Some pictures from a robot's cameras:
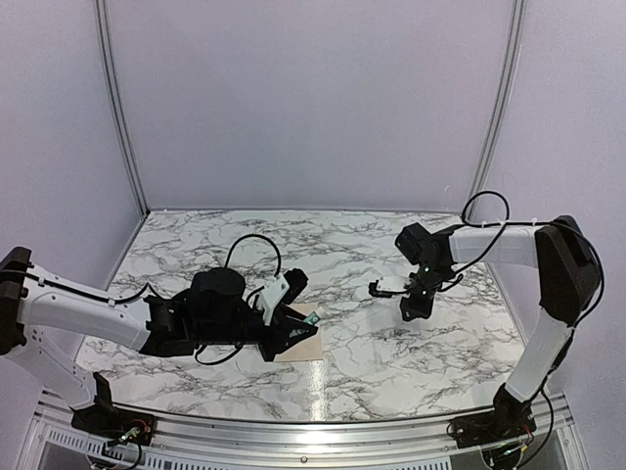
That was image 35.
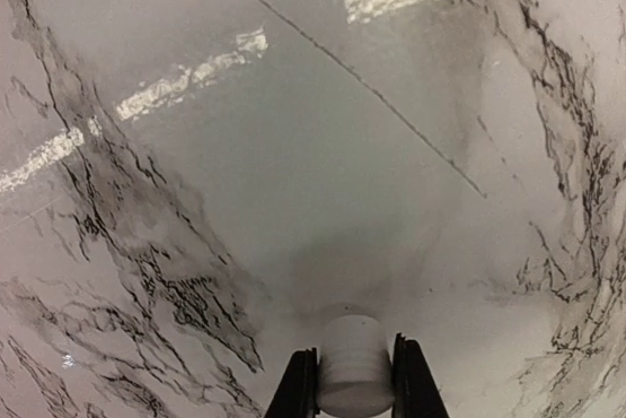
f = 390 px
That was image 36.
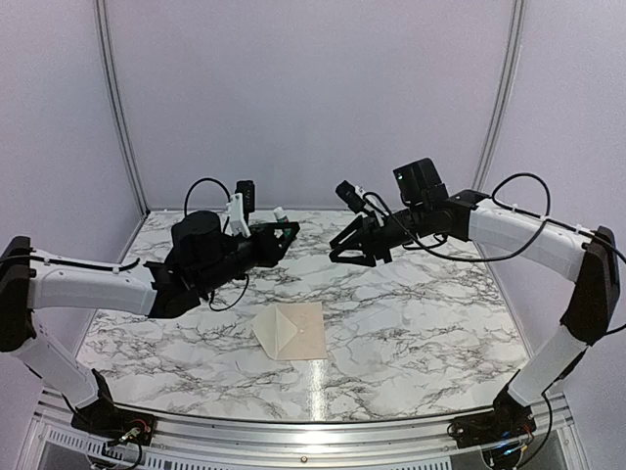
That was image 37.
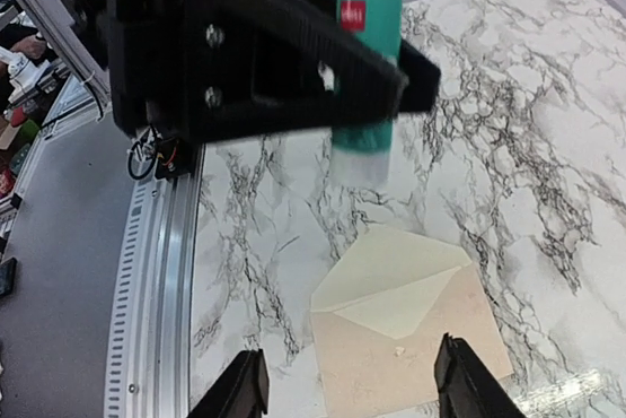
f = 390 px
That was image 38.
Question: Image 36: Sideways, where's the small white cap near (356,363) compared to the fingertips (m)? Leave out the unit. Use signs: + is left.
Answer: -0.003

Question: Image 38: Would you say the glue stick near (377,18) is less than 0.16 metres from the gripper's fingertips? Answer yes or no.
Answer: yes

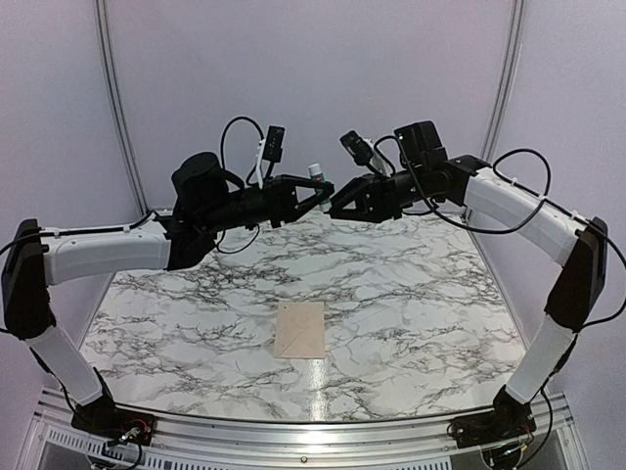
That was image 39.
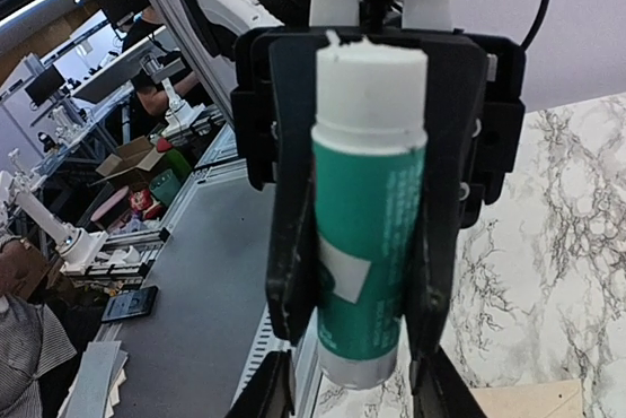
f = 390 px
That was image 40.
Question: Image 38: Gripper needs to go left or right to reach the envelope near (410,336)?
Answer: right

